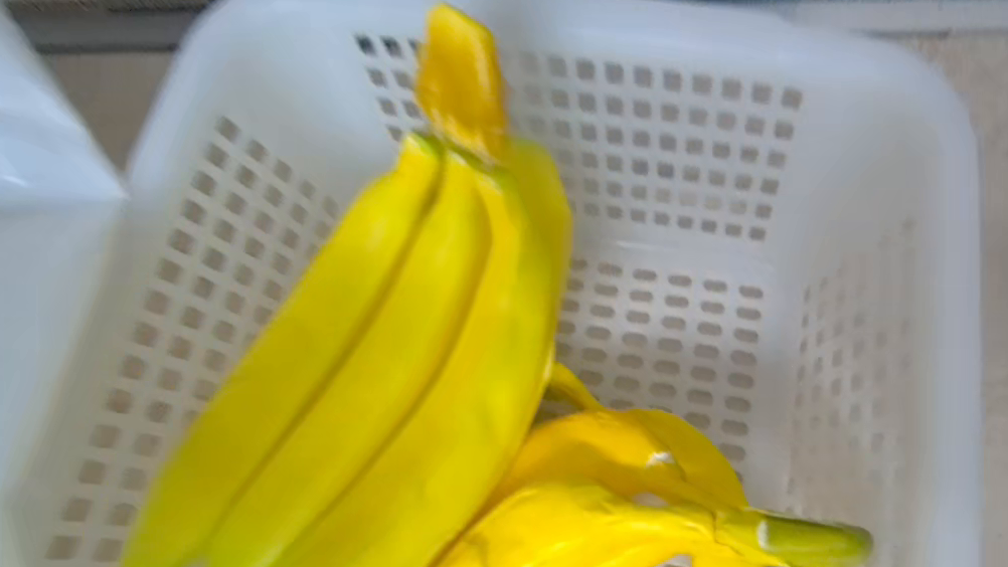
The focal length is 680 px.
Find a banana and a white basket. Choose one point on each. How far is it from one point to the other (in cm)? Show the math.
Banana: at (310, 336), depth ≈ 24.8 cm
White basket: at (767, 155), depth ≈ 26.8 cm
Offset across the image ≈ 18.4 cm
Depth offset = 26.8 - 24.8 = 2.0 cm
Straight-line distance = √(offset across the image² + depth offset²) = √(18.4² + 2.0²) = 18.5 cm
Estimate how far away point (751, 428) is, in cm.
29.5
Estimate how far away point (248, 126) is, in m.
0.249
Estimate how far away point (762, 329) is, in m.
0.309
